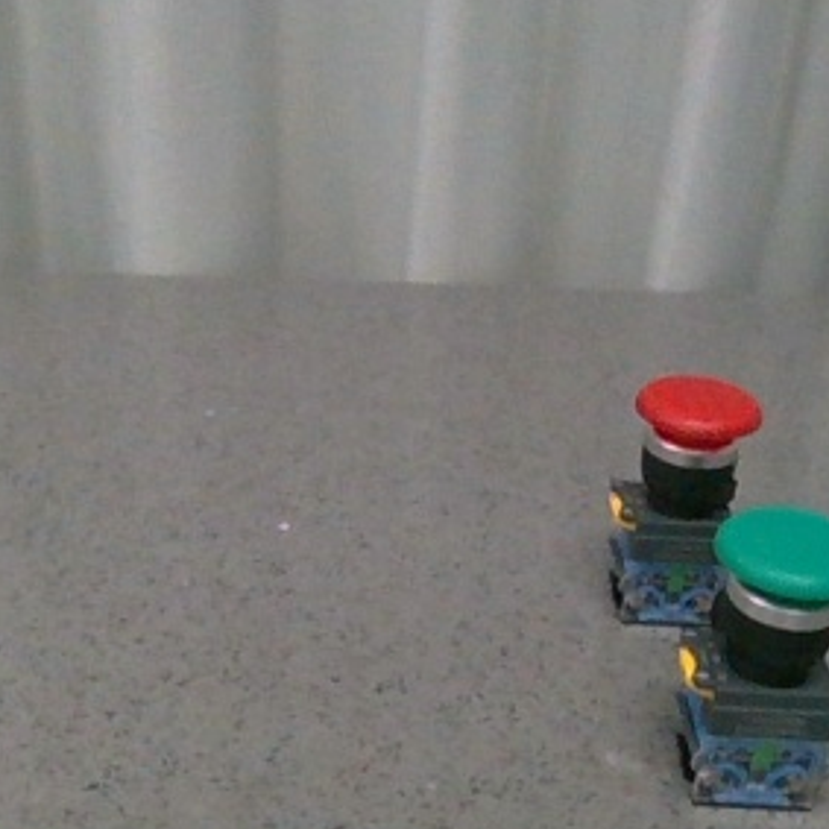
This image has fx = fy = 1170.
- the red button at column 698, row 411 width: 3 centimetres
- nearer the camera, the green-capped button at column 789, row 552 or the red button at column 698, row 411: The green-capped button
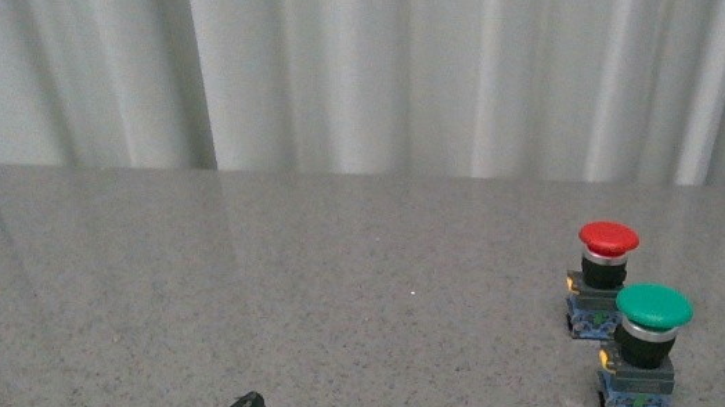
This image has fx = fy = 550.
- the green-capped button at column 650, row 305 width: 3 centimetres
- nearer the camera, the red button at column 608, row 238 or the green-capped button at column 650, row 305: The green-capped button
